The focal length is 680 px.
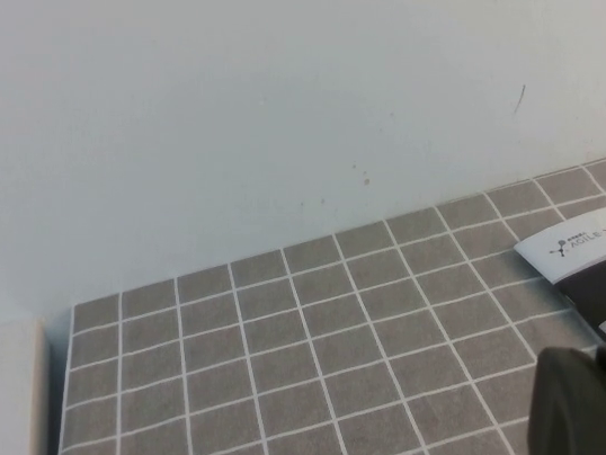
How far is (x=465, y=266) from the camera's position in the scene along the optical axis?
59.3 cm

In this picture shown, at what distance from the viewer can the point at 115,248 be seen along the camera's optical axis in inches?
24.17

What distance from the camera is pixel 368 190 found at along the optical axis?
0.644 meters

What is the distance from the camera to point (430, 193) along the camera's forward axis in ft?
2.178

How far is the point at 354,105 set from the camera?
58.4 centimetres

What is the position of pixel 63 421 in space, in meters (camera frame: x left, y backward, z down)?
(0.180, -0.521, 0.147)

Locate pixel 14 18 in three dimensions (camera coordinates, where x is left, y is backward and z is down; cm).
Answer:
(19.8, -47.5, -14.4)

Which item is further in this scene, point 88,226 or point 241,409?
point 88,226

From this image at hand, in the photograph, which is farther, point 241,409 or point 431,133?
point 431,133

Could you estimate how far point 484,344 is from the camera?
51.5 centimetres

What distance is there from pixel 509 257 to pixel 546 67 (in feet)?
0.575

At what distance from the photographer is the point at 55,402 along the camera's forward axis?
0.576 m

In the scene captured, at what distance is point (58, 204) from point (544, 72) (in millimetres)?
440

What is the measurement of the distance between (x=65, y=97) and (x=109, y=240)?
0.141m

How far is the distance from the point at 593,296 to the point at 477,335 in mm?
92

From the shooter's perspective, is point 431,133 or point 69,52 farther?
point 431,133

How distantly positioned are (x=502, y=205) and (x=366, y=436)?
0.296m

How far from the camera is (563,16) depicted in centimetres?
58.3

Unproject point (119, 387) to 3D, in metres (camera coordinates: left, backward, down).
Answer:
(0.144, -0.541, 0.126)

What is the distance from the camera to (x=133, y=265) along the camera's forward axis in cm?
63.0

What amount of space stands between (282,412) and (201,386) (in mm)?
73
